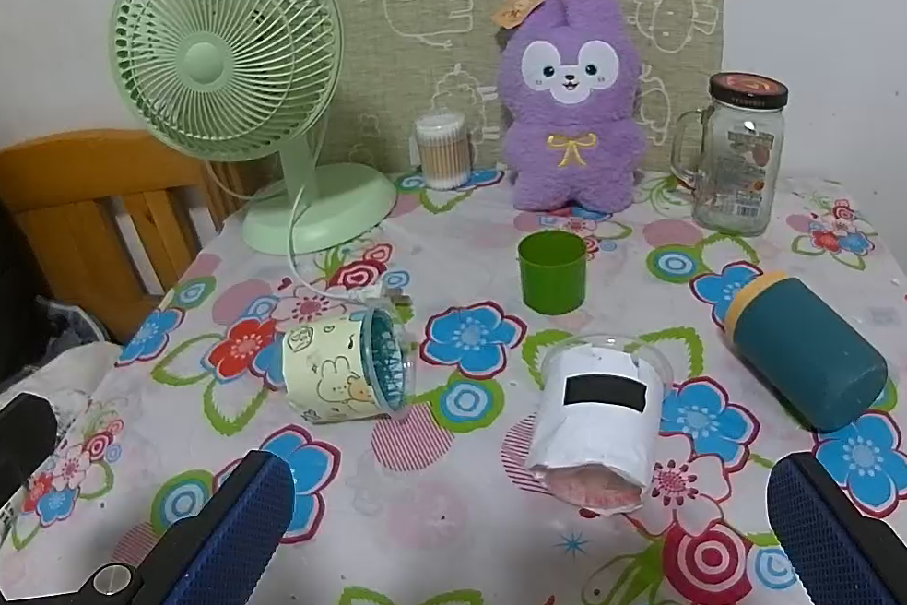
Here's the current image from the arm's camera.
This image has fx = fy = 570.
- If the hand sits mid-frame, which side of it, left or right, has less room to spare because of the white-wrapped cup near [596, 417]?
- Right
- Pushing the white-wrapped cup near [596, 417] leftward: does that bring it nearer the image centre?
- Yes
